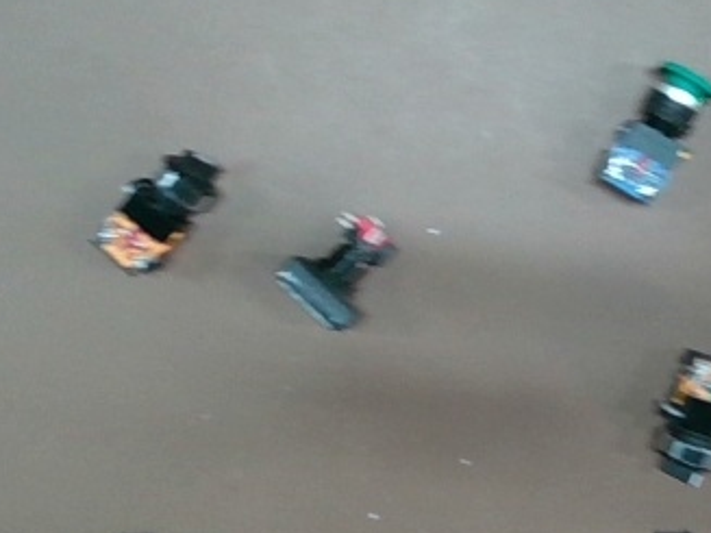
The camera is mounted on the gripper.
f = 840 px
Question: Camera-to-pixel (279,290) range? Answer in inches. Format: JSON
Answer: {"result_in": 20.6}

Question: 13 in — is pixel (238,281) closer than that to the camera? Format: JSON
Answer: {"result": false}

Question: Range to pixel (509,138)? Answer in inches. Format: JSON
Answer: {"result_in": 19.5}

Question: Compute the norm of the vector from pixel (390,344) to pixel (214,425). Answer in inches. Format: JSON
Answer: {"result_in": 4.8}

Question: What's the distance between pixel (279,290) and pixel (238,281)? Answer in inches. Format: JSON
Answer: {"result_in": 1.0}

